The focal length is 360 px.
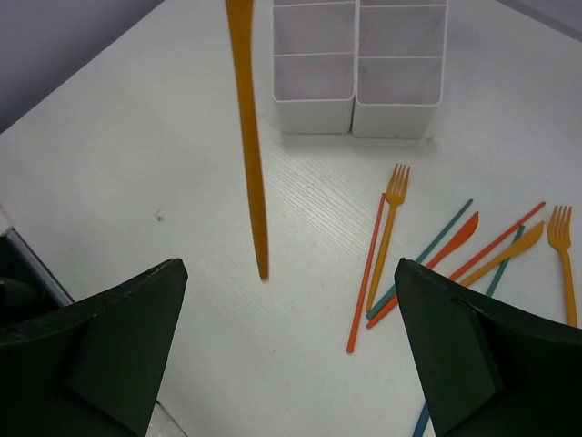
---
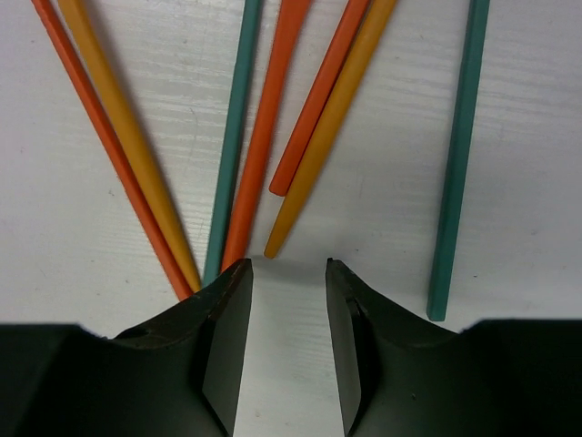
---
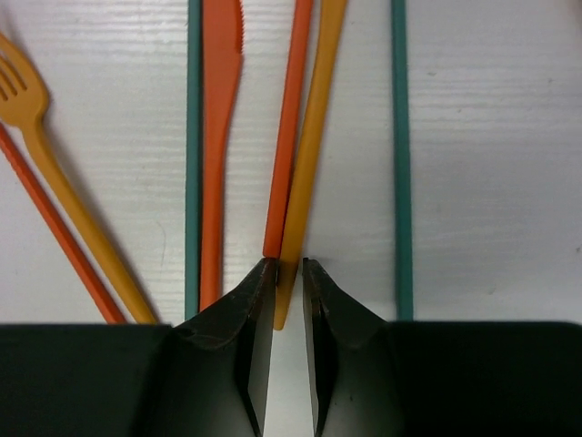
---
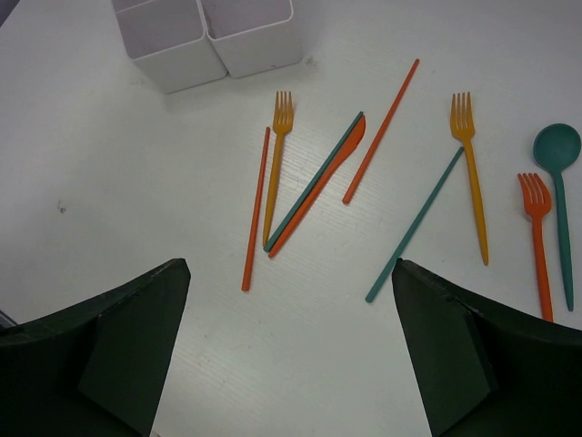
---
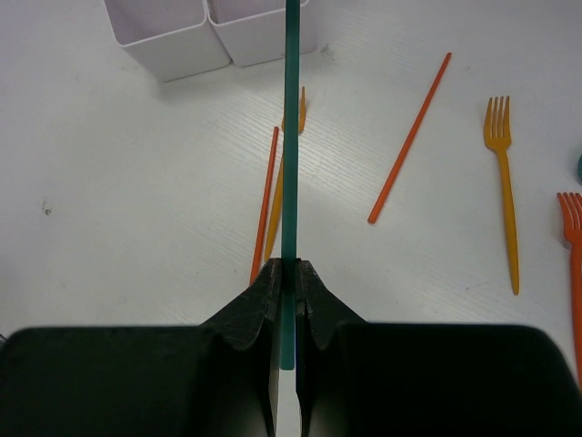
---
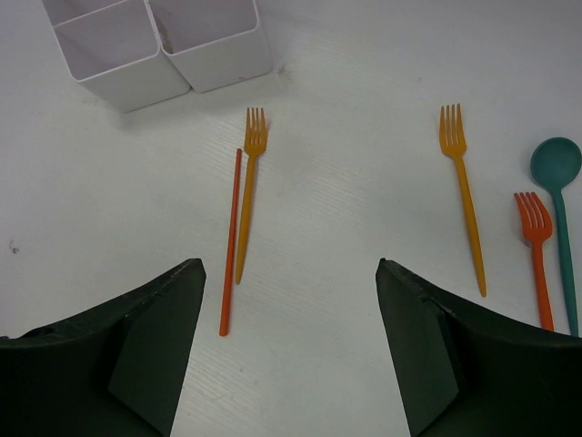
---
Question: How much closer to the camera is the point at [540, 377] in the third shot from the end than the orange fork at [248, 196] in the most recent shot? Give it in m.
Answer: 0.296 m

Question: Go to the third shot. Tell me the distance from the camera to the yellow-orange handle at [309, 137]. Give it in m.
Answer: ~0.131 m

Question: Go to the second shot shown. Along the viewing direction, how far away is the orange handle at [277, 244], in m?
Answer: ~0.148 m

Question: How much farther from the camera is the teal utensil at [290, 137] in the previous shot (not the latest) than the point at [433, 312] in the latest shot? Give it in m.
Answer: 0.038 m

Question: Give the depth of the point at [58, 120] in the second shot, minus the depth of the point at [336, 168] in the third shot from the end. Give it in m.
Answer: -0.250 m

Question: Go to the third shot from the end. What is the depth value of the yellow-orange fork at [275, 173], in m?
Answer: ~0.393 m

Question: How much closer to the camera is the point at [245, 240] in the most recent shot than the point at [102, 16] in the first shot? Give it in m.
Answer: 0.209 m

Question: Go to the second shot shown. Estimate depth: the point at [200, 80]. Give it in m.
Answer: ~0.130 m

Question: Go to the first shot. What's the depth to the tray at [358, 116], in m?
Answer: ~0.417 m

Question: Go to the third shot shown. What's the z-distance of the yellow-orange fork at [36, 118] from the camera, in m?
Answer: ~0.138 m

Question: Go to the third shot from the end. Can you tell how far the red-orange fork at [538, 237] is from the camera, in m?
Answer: ~0.333 m

